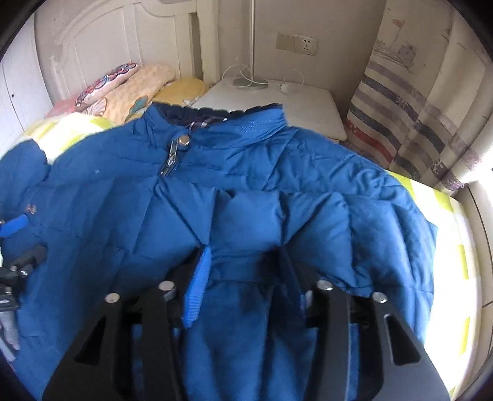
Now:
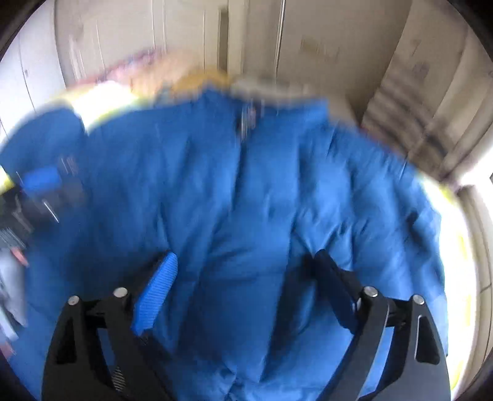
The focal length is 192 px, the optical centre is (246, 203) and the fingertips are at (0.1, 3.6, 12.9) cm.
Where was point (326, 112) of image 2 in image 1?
[279, 119]
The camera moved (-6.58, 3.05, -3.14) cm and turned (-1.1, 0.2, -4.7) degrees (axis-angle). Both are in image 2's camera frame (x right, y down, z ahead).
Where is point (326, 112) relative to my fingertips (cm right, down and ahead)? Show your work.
Match in image 1: (279, 119)
Lens distortion: too large to triangulate
Estimated depth ≈ 22.3 cm
Right of the camera ≈ 10.9 cm
Down from the camera ≈ -12.4 cm
From the fingertips = (right, down, depth) - fingertips = (10.9, -12.4, 22.3) - (0.1, 3.6, 12.9) = (10.8, -16.0, 9.4) cm
If I closed now, would that point be between the fingertips? no
